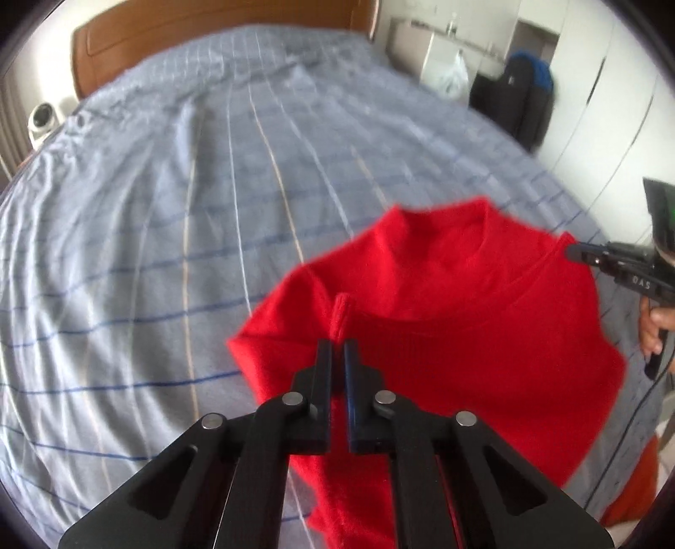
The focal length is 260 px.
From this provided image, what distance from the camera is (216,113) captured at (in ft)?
1.251

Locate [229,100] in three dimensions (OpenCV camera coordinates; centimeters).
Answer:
(-22.8, -38.0, 42.8)

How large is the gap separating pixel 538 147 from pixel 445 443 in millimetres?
2164

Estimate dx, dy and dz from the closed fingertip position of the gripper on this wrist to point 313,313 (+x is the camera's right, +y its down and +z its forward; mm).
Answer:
(-15, -10, 50)

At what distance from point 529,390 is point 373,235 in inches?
7.57

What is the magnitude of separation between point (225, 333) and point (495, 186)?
387 millimetres

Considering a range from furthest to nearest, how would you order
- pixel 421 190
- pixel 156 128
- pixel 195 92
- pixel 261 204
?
pixel 195 92 > pixel 156 128 > pixel 421 190 > pixel 261 204

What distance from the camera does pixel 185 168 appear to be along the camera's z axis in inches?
10.33

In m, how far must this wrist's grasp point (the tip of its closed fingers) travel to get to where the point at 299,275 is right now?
0.077

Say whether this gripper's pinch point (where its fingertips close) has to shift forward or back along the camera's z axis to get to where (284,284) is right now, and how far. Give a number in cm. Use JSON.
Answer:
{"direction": "forward", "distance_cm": 5.4}

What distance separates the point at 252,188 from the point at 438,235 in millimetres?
196

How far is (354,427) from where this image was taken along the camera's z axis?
67 millimetres

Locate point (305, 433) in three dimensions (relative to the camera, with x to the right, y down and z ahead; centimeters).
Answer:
(-0.9, 4.5, 6.6)

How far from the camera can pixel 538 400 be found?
0.500ft

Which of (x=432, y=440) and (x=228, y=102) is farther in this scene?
(x=228, y=102)

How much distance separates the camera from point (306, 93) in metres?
0.456

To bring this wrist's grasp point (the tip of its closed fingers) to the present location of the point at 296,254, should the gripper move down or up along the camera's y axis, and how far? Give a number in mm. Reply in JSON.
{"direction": "up", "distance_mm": 55}

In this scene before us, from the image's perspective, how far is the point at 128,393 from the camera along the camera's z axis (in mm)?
128

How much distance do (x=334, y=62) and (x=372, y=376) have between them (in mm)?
1080

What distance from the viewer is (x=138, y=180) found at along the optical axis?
251mm

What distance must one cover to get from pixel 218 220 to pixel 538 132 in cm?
198.7

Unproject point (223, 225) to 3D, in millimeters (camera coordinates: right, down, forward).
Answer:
(-104, -49, 223)

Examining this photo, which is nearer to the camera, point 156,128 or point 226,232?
point 226,232

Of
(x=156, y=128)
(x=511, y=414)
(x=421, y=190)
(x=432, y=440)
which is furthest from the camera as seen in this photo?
(x=156, y=128)

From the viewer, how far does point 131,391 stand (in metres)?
0.129

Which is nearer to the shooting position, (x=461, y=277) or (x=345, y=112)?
(x=461, y=277)

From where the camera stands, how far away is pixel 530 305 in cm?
20.5
